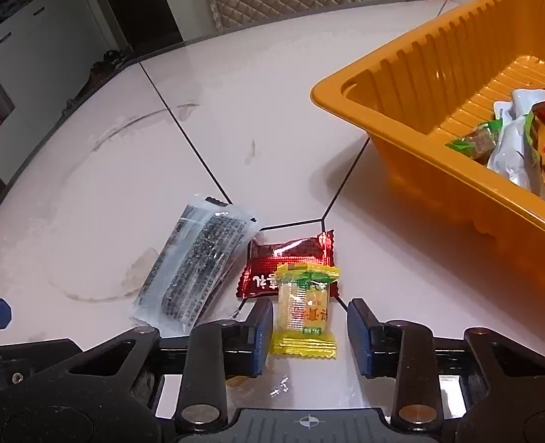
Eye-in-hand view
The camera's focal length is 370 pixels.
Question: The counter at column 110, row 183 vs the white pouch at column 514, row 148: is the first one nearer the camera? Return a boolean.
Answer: false

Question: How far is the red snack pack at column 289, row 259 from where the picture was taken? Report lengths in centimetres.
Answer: 18.8

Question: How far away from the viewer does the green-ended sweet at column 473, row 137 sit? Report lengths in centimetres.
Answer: 19.6

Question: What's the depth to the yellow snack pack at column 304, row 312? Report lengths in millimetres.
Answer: 167

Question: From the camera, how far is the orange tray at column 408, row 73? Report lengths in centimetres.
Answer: 20.6

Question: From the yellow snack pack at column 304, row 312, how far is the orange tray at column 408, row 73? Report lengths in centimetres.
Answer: 15.5

